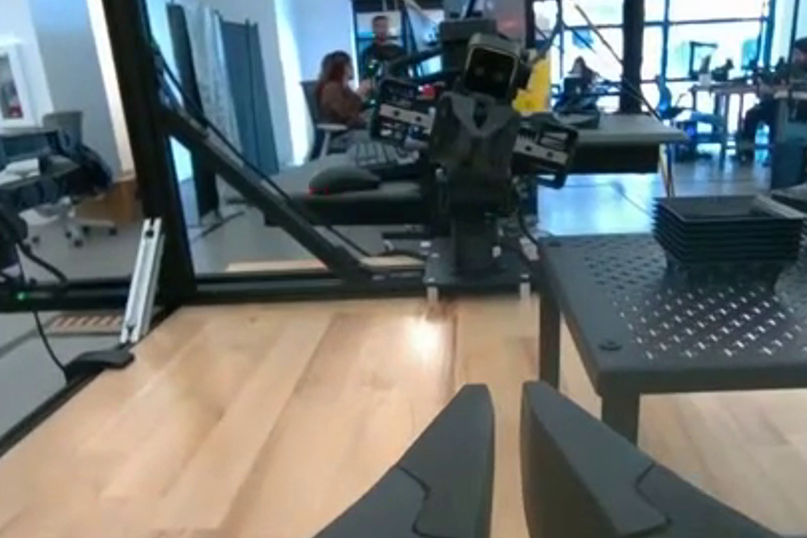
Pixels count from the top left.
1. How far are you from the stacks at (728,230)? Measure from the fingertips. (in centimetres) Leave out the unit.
26.1
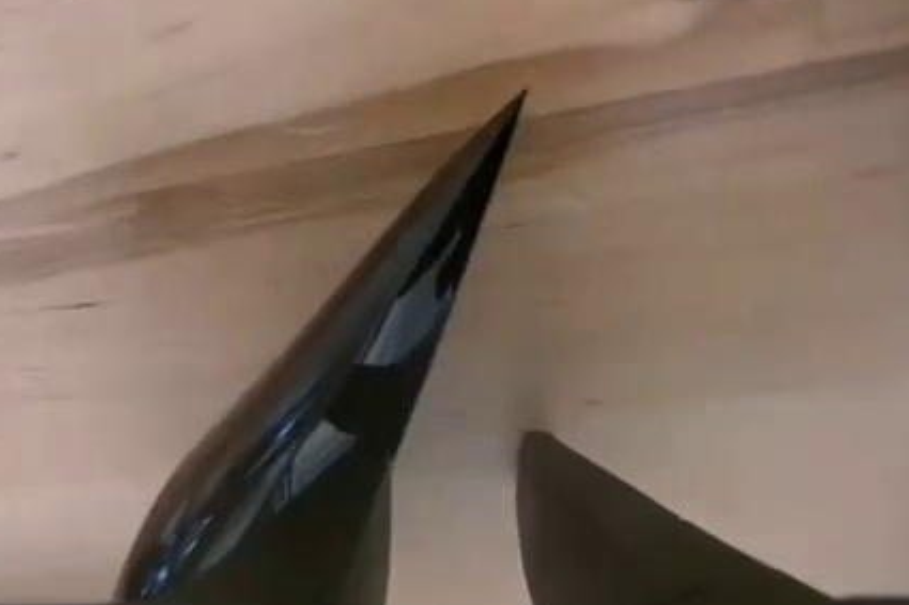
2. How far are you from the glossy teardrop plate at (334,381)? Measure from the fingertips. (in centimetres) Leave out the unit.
3.3
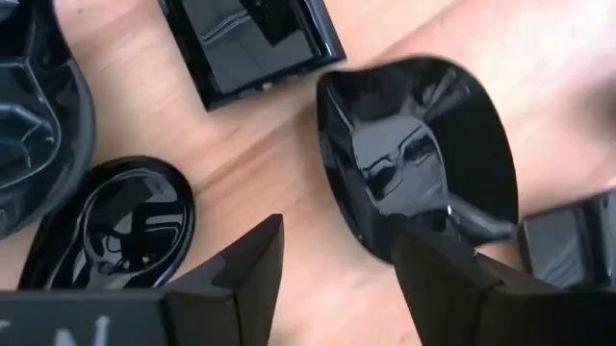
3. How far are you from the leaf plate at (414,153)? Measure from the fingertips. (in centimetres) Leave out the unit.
4.6
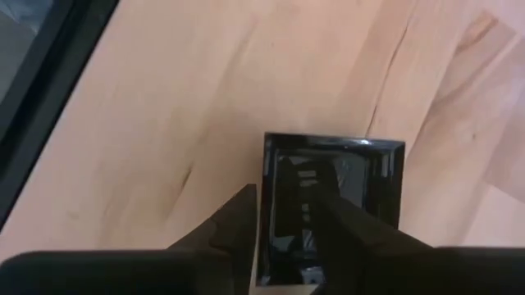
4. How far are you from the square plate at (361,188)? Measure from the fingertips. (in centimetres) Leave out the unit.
3.2
